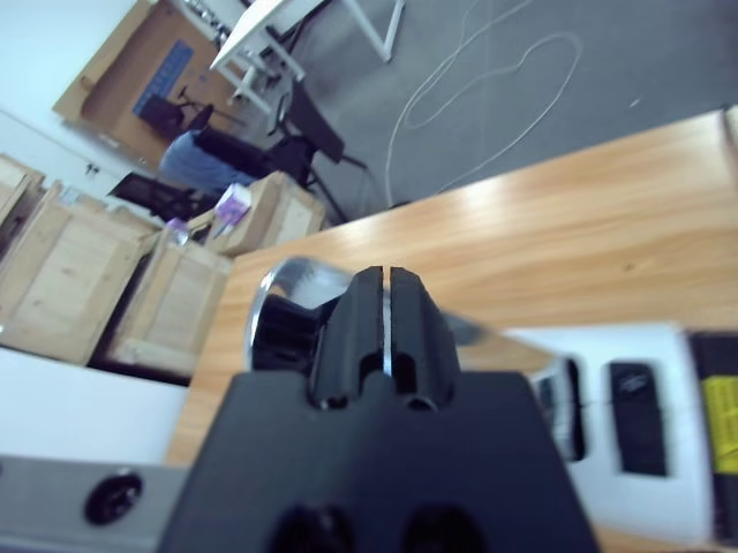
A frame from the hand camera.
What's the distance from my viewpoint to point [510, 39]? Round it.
Roughly 185 cm.
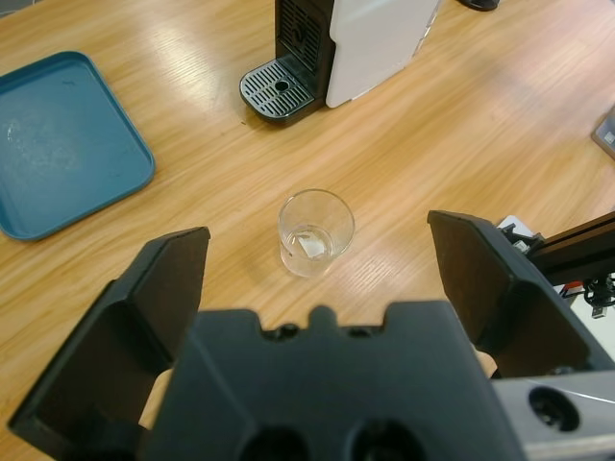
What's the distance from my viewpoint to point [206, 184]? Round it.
Roughly 35 cm.
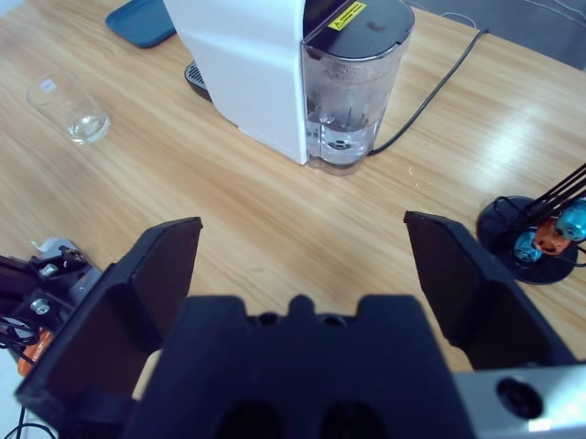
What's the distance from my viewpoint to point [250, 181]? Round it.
Roughly 38 cm.
